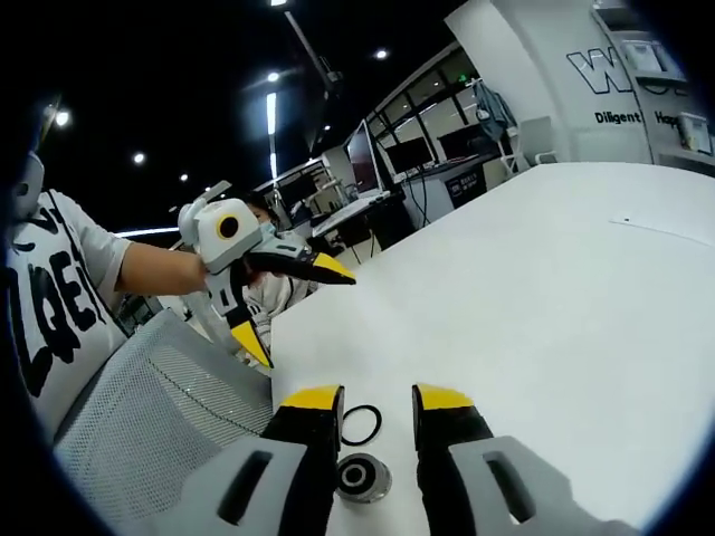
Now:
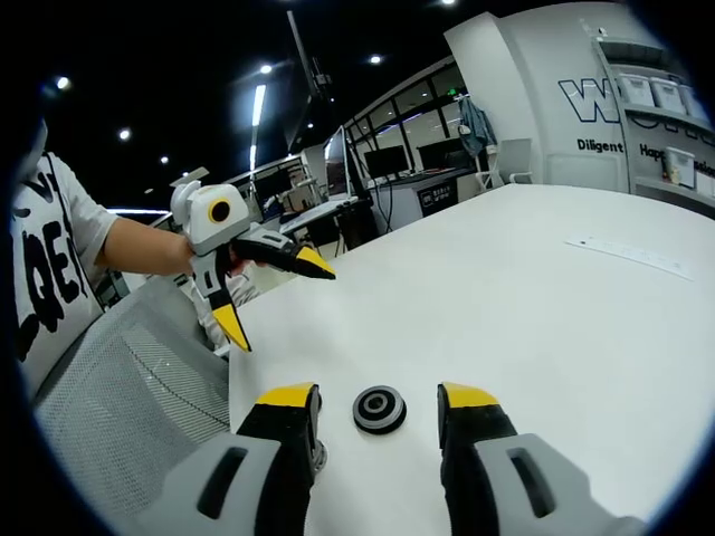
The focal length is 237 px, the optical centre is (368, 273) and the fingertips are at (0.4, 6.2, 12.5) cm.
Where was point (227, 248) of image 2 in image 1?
[242, 262]
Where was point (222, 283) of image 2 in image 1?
[239, 299]
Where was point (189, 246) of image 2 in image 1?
[202, 265]
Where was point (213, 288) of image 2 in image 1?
[230, 306]
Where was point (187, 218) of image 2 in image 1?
[196, 237]
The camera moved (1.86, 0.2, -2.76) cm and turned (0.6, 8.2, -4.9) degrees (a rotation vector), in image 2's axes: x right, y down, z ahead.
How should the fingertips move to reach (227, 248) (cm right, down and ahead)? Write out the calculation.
Same point in image 1: (242, 262)
Lens distortion: too large to triangulate
Depth by eye ~ 25.1 cm
Right of the camera ~ -17.3 cm
Down from the camera ~ -3.1 cm
Offset = (right, down, depth) - fingertips = (-17.3, -3.1, 25.1) - (0.4, 6.2, 12.5) = (-17.7, -9.3, 12.6) cm
Between the fingers? no
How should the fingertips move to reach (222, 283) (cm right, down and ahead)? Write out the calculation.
Same point in image 1: (239, 299)
Lens distortion: too large to triangulate
Depth by eye ~ 21.1 cm
Right of the camera ~ -15.1 cm
Down from the camera ~ 1.0 cm
Offset = (right, down, depth) - fingertips = (-15.1, 1.0, 21.1) - (0.4, 6.2, 12.5) = (-15.5, -5.2, 8.6) cm
Between the fingers? no
